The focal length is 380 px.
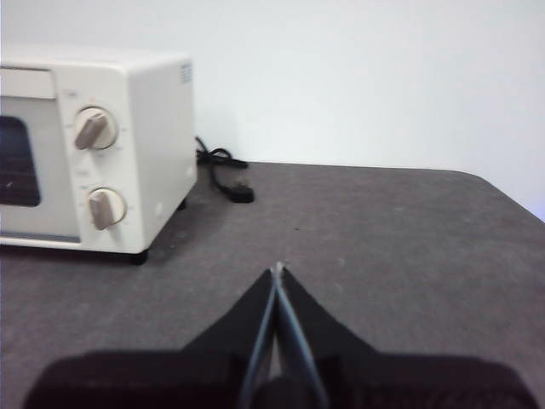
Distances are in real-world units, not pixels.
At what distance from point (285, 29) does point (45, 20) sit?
43.0 cm

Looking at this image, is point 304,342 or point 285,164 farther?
point 285,164

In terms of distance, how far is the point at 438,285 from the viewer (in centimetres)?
41.0

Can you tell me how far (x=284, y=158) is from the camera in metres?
0.77

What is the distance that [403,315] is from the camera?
0.36 meters

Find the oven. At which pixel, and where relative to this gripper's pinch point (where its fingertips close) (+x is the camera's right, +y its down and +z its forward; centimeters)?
(94,146), offset (-16.2, -7.6, 20.4)

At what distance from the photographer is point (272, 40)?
682 millimetres

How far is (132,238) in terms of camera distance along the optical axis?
381mm

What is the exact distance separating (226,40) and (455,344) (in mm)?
594

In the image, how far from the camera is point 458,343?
333 millimetres

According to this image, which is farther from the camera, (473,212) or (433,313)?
(473,212)

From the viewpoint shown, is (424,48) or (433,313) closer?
(433,313)

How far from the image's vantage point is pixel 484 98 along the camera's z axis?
0.71 metres

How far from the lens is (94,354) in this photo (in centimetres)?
5.7

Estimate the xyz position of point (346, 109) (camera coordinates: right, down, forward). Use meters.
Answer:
(0.126, -0.177, 0.726)

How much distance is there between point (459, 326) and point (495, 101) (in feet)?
1.70

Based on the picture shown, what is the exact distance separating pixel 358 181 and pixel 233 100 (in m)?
0.28

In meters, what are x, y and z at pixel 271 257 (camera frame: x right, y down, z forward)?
(-0.009, 0.063, 0.445)
